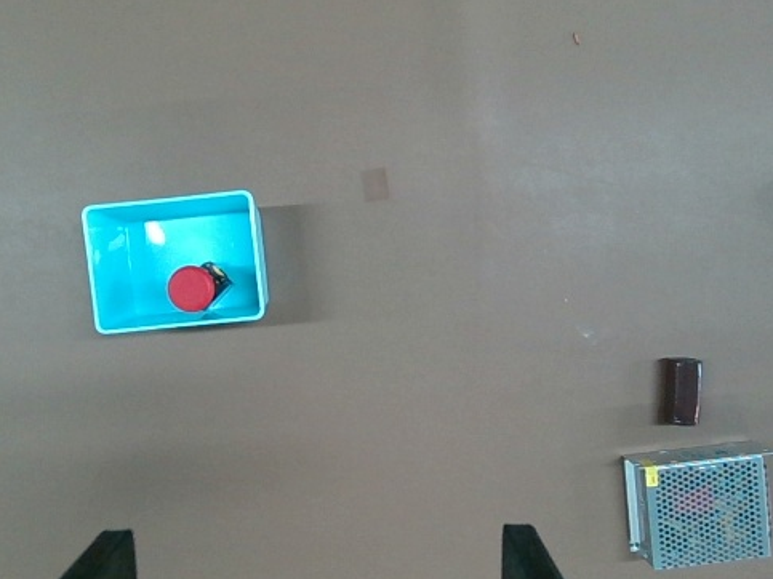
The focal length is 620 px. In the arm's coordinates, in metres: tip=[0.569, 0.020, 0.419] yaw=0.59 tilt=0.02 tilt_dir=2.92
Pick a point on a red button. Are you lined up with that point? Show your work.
Red button: at (191, 285)
Where the gripper would land: (359, 341)
Gap right in the image: about -0.136 m
Gap up in the image: about 0.059 m
Image right, in the arm's axes = (cos(yaw), sin(yaw)) = (cos(0.59), sin(0.59)) = (0.831, 0.556)
Image up, in the arm's axes = (-sin(yaw), cos(yaw)) = (-0.556, 0.831)
Move = gap right * image right + gap up * image up = -0.136 * (0.831, 0.556) + 0.059 * (-0.556, 0.831) = (-0.146, -0.027) m
Target = tip + move = (0.569, 0.020) + (-0.146, -0.027) = (0.423, -0.007) m
Distance to move = sqrt((-0.146)^2 + (-0.027)^2) = 0.148 m
Lined up (within 0.02 m)? 0.148 >= 0.02, so no
